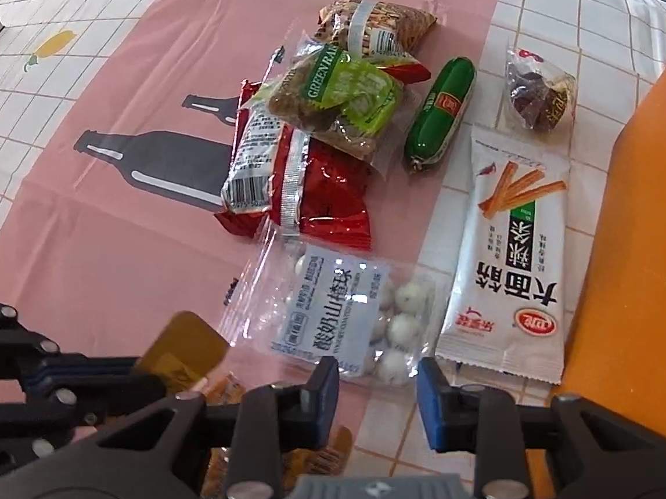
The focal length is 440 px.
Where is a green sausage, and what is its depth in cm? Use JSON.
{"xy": [441, 114], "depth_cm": 23.7}
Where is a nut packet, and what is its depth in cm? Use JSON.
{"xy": [374, 21], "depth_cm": 22.7}
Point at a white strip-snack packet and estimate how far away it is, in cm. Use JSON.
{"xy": [513, 268], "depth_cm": 22.1}
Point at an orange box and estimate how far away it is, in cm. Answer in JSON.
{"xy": [652, 221], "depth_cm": 15.8}
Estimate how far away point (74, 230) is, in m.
0.24
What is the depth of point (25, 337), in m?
0.13
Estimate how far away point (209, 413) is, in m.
0.08
